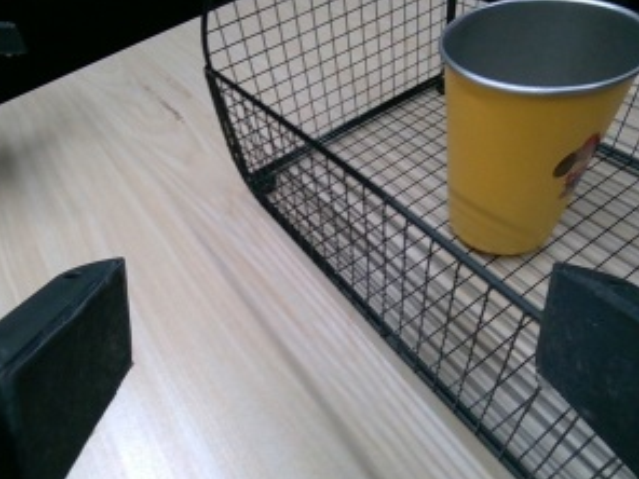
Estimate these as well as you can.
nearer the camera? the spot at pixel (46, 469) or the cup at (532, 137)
the spot at pixel (46, 469)
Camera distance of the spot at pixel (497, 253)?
27.7 cm
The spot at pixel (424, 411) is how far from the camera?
23.0 cm
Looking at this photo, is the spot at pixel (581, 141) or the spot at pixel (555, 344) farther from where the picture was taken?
the spot at pixel (581, 141)
